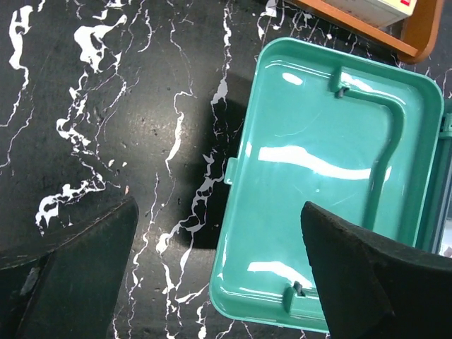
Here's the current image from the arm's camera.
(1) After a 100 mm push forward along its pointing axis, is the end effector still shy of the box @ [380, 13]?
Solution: yes
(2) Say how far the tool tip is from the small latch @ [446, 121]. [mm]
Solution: 199
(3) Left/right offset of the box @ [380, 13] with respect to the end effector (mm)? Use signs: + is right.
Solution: 169
